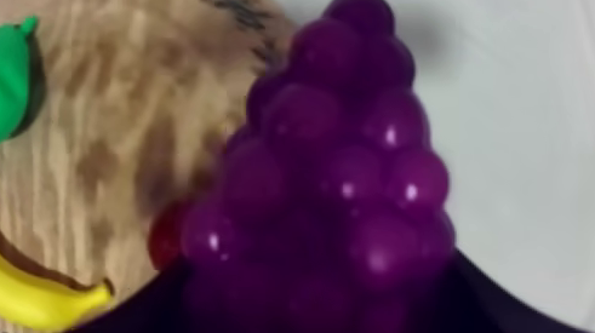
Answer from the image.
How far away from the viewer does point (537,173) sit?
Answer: 29.8 cm
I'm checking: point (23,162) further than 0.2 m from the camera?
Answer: yes
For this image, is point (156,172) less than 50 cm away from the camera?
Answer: yes
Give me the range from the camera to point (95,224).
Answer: 26.7 cm
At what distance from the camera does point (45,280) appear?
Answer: 24.9 cm
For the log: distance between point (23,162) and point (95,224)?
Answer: 6.2 cm
